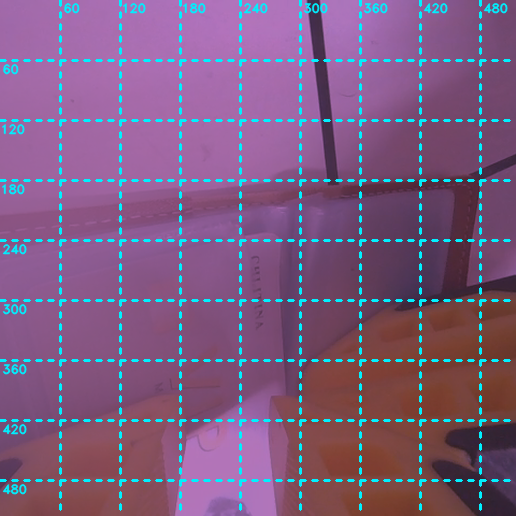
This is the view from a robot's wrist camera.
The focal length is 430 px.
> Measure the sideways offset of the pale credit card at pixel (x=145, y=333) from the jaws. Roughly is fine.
16 millimeters to the left
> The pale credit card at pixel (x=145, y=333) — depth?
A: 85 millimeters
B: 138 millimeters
A
